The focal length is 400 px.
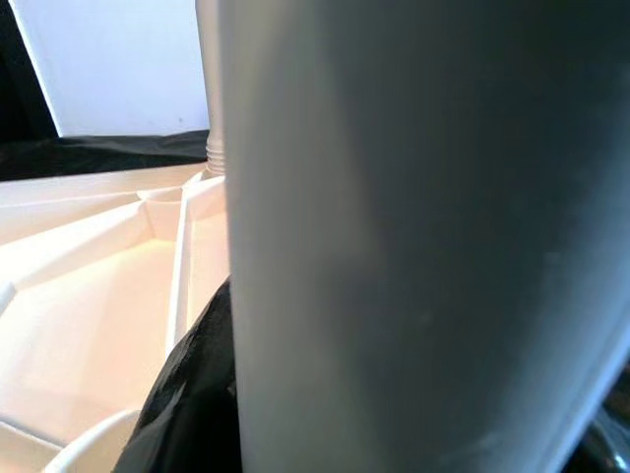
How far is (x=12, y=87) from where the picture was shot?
1.931ft

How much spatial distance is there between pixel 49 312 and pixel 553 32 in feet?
0.918

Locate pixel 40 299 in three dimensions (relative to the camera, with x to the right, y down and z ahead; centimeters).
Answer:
(-17.4, 4.2, 25.0)

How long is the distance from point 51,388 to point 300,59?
20.6 cm

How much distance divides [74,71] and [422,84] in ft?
2.297

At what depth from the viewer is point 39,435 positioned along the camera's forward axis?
0.525ft

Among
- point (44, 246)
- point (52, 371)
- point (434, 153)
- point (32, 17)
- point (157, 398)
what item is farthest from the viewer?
point (32, 17)

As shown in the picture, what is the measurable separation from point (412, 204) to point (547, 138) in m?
0.015

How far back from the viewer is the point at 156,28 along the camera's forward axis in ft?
1.909

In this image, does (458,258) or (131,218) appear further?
(131,218)

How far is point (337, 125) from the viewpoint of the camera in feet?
0.149

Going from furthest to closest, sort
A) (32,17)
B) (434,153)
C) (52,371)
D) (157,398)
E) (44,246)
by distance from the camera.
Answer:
(32,17) > (44,246) > (52,371) > (157,398) > (434,153)

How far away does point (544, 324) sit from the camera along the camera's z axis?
46 millimetres

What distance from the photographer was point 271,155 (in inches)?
2.01

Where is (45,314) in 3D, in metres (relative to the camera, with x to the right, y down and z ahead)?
(-0.161, 0.049, 0.236)

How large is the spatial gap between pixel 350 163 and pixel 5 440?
192 mm

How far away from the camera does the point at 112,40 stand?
1.907ft

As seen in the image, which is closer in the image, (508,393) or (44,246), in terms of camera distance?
(508,393)

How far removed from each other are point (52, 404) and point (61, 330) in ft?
0.193

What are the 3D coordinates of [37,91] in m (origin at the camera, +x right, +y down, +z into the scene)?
(-0.418, -0.213, 0.593)

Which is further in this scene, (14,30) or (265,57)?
(14,30)

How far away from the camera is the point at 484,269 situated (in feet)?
0.145

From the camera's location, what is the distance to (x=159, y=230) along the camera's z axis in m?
0.307
